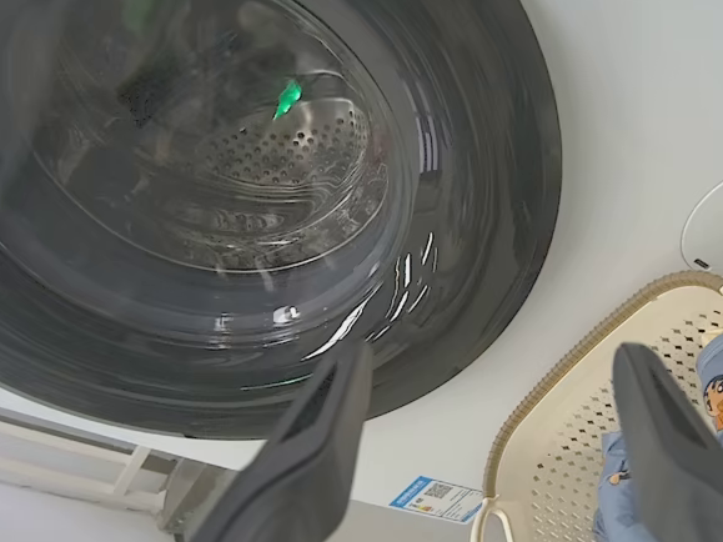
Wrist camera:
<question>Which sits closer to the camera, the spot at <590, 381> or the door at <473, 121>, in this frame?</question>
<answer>The door at <473, 121></answer>
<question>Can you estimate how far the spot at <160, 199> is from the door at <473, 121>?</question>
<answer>252 millimeters</answer>
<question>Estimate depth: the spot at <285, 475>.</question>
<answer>82 millimeters</answer>
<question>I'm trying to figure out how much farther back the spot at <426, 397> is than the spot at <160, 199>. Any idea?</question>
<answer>75 millimeters</answer>
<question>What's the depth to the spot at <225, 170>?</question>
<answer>479 millimeters</answer>
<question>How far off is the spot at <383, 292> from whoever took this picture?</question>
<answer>471 millimeters</answer>
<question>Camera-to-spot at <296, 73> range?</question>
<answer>422 millimeters</answer>
